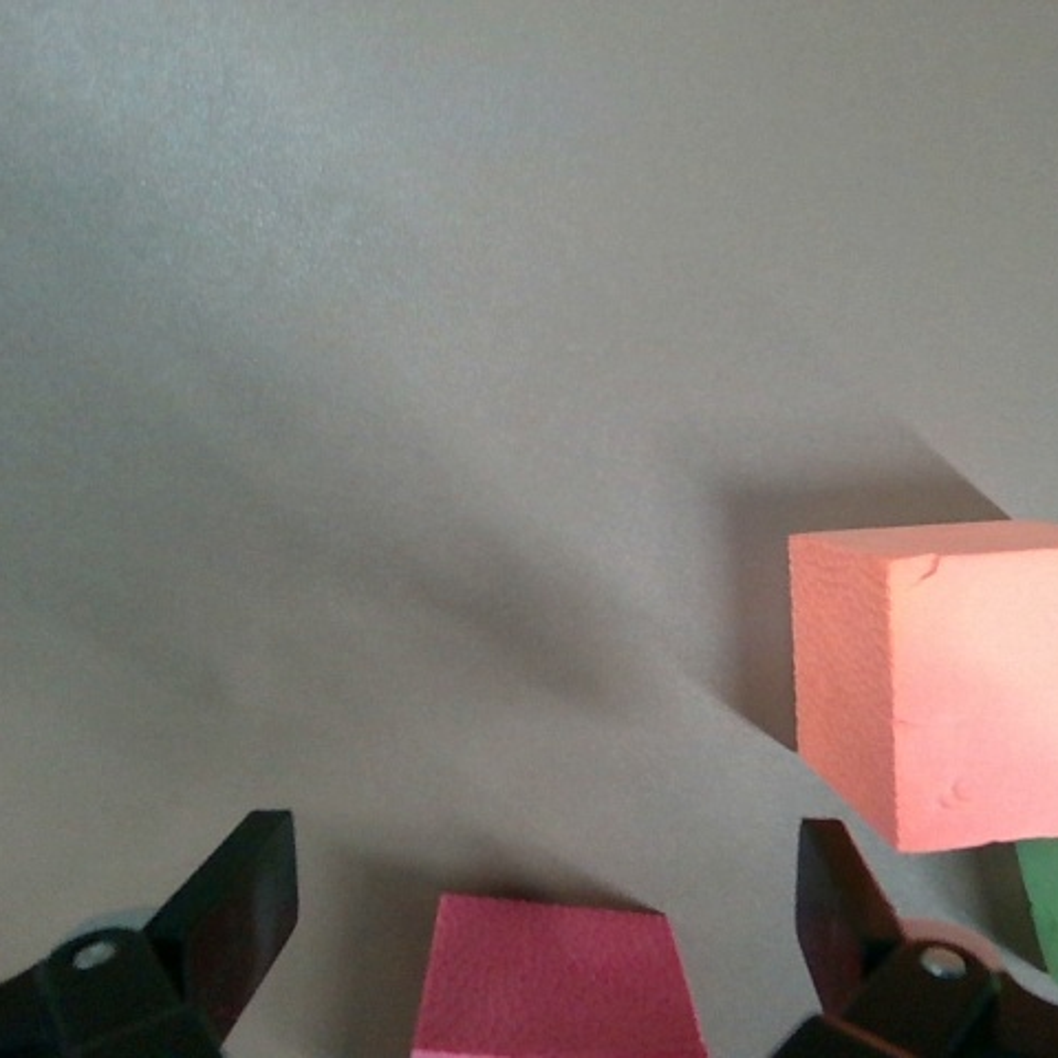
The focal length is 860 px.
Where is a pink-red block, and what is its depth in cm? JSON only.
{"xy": [530, 979], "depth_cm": 18.7}
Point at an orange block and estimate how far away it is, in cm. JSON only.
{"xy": [995, 666], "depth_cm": 16.2}
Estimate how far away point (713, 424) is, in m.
0.21
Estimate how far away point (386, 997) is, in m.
0.22
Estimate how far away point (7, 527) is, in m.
0.20
